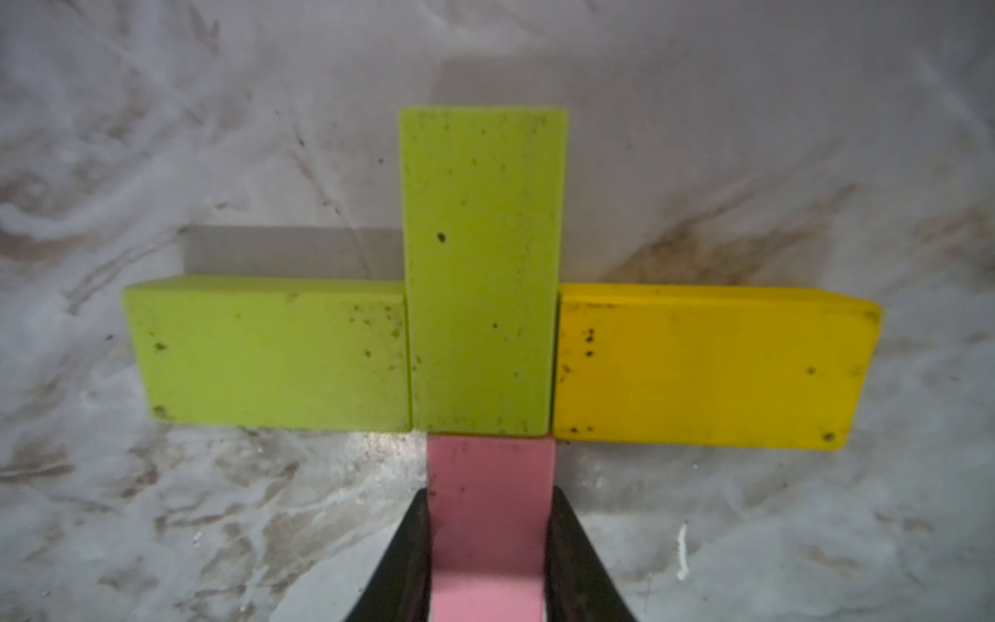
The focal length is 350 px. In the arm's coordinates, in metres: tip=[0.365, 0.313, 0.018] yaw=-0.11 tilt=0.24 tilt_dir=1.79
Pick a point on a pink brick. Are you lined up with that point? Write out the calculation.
Pink brick: pixel (488, 538)
Spot straight below the gripper: (492, 507)
Error right in the image ≈ 0.000 m
Error up in the image ≈ 0.003 m
Image right, in the arm's axes = (cos(yaw), sin(yaw)) = (cos(-0.11), sin(-0.11)) = (0.994, -0.110)
Image up, in the arm's axes = (-sin(yaw), cos(yaw)) = (0.110, 0.994)
Move = error right × image right + error up × image up = 0.000 × (0.994, -0.110) + 0.003 × (0.110, 0.994) = (0.000, 0.003) m
Goal = tip + move = (0.365, 0.313) + (0.000, 0.003) = (0.365, 0.316) m
Distance to move = √(0.000² + 0.003²) = 0.003 m
Lined up (within 0.02 m)? 0.003 < 0.02, so yes
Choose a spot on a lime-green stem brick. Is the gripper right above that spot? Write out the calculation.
Lime-green stem brick: pixel (481, 269)
Spot straight below the gripper: (492, 507)
Error right in the image ≈ -0.002 m
Error up in the image ≈ 0.062 m
Image right, in the arm's axes = (cos(yaw), sin(yaw)) = (cos(-0.11), sin(-0.11)) = (0.994, -0.110)
Image up, in the arm's axes = (-sin(yaw), cos(yaw)) = (0.110, 0.994)
Move = error right × image right + error up × image up = -0.002 × (0.994, -0.110) + 0.062 × (0.110, 0.994) = (0.005, 0.062) m
Goal = tip + move = (0.365, 0.313) + (0.005, 0.062) = (0.370, 0.375) m
Distance to move = √(0.005² + 0.062²) = 0.062 m
Lined up (within 0.02 m)? 0.062 ≥ 0.02, so no
